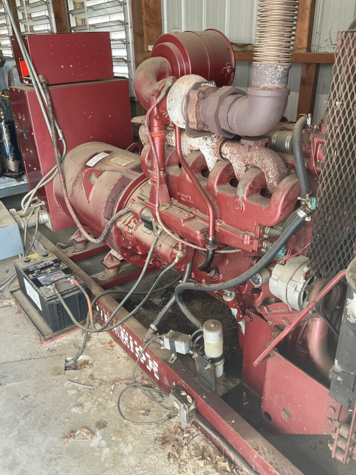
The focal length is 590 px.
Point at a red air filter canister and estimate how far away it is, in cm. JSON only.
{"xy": [198, 55], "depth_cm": 272.2}
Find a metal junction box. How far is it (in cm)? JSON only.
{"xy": [66, 57], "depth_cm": 357.4}
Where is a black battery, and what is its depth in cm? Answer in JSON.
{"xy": [44, 292], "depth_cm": 303.1}
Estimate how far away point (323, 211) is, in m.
2.028
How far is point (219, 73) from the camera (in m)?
2.853
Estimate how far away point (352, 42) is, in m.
1.843
